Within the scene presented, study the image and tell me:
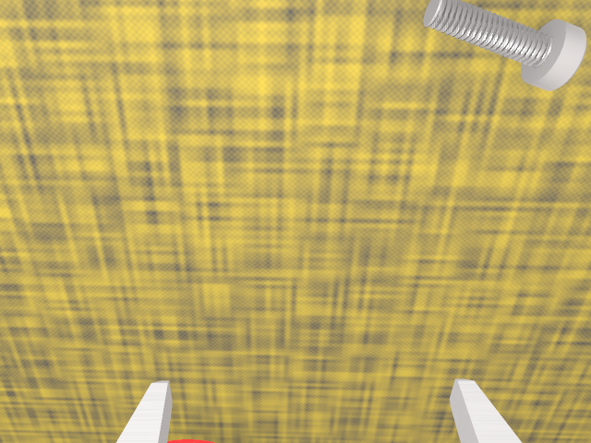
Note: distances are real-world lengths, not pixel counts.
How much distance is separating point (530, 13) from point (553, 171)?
0.07 m

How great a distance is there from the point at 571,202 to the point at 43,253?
24.0cm

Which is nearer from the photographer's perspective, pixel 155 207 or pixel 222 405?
pixel 155 207

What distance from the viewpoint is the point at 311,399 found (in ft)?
1.13

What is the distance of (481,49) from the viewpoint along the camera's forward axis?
223mm

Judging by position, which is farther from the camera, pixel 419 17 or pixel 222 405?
pixel 222 405

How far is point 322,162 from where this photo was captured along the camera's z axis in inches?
9.88

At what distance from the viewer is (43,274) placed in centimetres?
28.6

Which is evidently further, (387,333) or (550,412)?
(550,412)

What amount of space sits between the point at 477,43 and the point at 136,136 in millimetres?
135

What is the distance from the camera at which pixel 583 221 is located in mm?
271

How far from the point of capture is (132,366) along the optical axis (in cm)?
32.7

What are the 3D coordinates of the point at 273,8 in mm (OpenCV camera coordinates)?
(-8, -76, 213)

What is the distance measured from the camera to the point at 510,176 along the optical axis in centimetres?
25.7

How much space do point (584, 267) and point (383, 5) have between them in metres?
0.16

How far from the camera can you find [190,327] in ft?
1.01

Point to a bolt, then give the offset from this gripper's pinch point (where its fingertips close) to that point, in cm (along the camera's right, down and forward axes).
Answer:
(514, 41), offset (7.0, -9.8, 7.1)

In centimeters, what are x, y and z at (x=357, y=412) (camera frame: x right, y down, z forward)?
(3.6, 11.2, 35.3)
